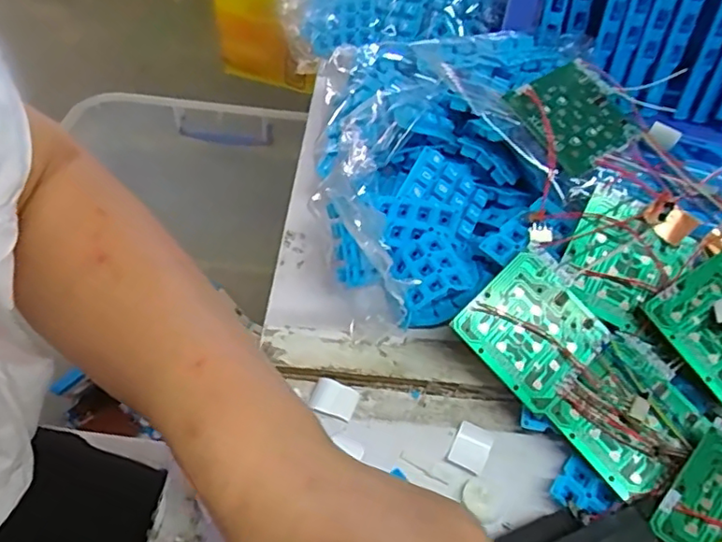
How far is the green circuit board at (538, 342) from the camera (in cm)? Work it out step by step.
Edge pixels: (492, 280), (578, 371)
True size ≈ 7.2 cm
Size in the image = √((578 − 492)² + (371 − 280)²) = 125 px
Focal length ≈ 600 px
Depth = focal length × true size ÷ size in the image = 600 × 7.2 ÷ 125 = 34.6 cm
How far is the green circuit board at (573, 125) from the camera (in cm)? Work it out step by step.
Edge pixels: (544, 74), (608, 154)
True size ≈ 6.7 cm
Size in the image = √((608 − 544)² + (154 − 74)²) = 102 px
Depth = focal length × true size ÷ size in the image = 600 × 6.7 ÷ 102 = 39.4 cm
